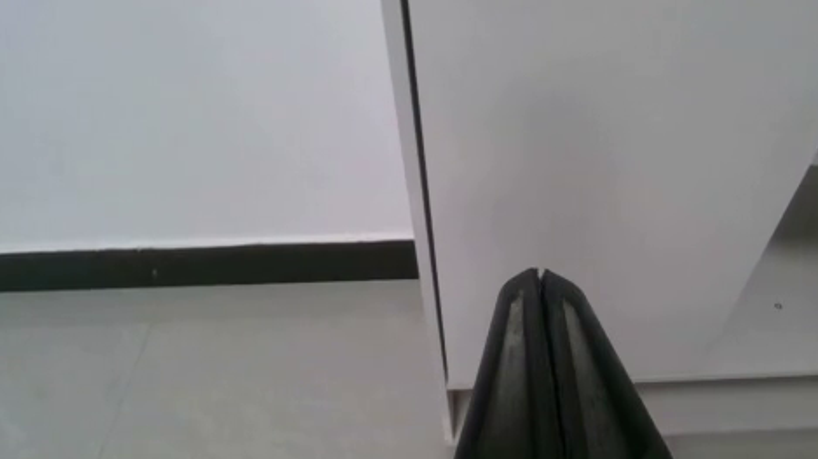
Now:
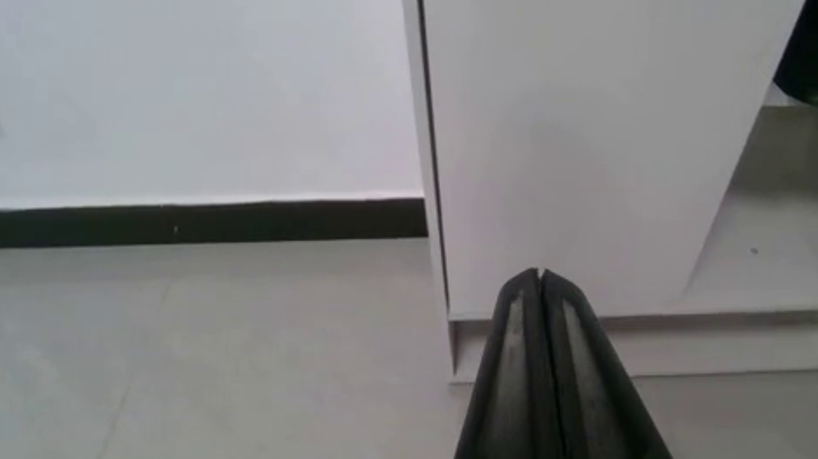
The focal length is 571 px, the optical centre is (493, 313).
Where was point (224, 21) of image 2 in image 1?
[198, 61]
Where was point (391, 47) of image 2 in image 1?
[382, 87]
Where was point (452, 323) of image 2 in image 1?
[451, 391]
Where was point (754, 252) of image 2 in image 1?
[778, 309]
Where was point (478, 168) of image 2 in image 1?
[474, 247]
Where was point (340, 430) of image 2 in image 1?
out of view
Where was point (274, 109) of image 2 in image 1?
[256, 151]
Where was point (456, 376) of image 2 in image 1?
[453, 440]
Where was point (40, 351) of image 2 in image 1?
[8, 408]
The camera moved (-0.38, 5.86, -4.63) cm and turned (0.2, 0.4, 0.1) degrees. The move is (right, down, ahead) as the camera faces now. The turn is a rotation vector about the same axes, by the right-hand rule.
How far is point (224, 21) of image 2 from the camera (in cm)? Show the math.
Match in image 1: (198, 61)
Lens distortion: small
Without the rotation = (198, 61) rotated by (-0.2, -0.4, -0.1) degrees = (193, 63)
Disparity in y = 63 − 21 = 42 px
Pixels from centre = 63 − 313 = -250 px
Depth = (focal length × move down − pixels from centre × move ahead) / disparity = (571 × 5.86 − (-250) × (-4.63)) / 42 = (3346.06 − 1157.5) / 42 = 2188.56 / 42 = 52.1 cm
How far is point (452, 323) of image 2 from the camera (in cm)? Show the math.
Match in image 1: (451, 391)
Lens distortion: small
Without the rotation = (451, 391) rotated by (-0.2, -0.4, -0.1) degrees = (447, 393)
Disparity in y = 393 − 323 = 70 px
Pixels from centre = 393 − 313 = 80 px
Depth = (focal length × move down − pixels from centre × move ahead) / disparity = (571 × 5.86 − 80 × (-4.63)) / 70 = (3346.06 − (-370.4)) / 70 = 3716.46 / 70 = 53.1 cm
